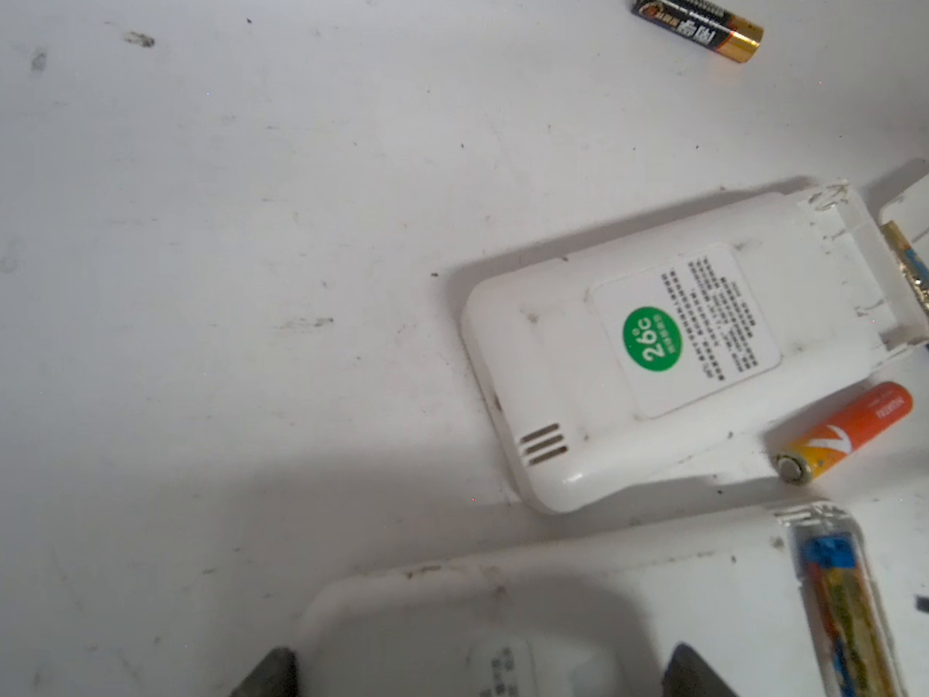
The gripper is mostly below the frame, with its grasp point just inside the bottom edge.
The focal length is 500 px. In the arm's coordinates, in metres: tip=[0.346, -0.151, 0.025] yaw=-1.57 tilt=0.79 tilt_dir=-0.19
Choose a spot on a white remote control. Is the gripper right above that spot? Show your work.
White remote control: at (540, 603)
Spot straight below the gripper: (473, 671)
Error right in the image ≈ 0.014 m
Error up in the image ≈ 0.010 m
Image right, in the arm's axes = (cos(yaw), sin(yaw)) = (cos(-1.57), sin(-1.57)) = (0.001, -1.000)
Image up, in the arm's axes = (-sin(yaw), cos(yaw)) = (1.000, 0.001)
Move = error right × image right + error up × image up = 0.014 × (0.001, -1.000) + 0.010 × (1.000, 0.001) = (0.010, -0.014) m
New position = tip + move = (0.346, -0.151) + (0.010, -0.014) = (0.356, -0.165) m
Length of the move = √(0.010² + (-0.014)²) = 0.017 m
Lined up (within 0.02 m)? 0.017 < 0.02, so yes
